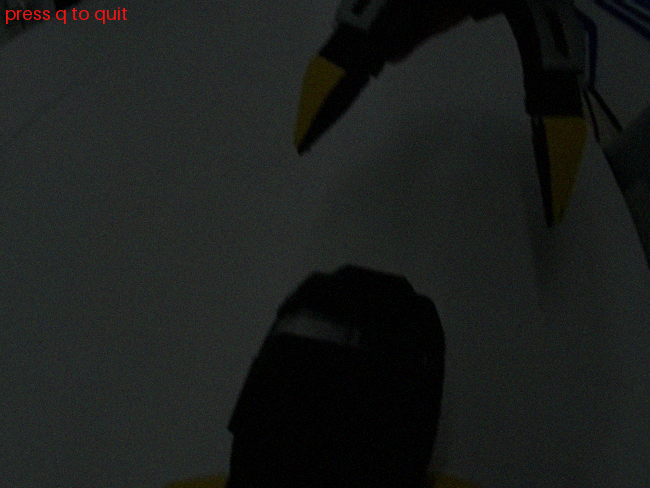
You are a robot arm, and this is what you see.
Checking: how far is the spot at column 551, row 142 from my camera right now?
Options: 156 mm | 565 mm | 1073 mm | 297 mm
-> 156 mm
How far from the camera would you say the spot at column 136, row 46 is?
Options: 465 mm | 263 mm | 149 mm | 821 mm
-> 465 mm
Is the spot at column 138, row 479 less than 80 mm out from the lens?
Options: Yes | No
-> No
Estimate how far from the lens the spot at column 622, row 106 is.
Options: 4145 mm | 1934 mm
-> 1934 mm
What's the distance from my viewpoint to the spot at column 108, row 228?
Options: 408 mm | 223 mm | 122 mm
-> 223 mm
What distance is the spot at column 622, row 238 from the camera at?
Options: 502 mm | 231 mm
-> 231 mm
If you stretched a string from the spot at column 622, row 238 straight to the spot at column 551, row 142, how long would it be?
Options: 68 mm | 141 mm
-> 141 mm
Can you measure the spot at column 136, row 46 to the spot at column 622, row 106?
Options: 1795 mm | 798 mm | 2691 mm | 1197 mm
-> 2691 mm
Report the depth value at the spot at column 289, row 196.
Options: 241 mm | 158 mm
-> 241 mm
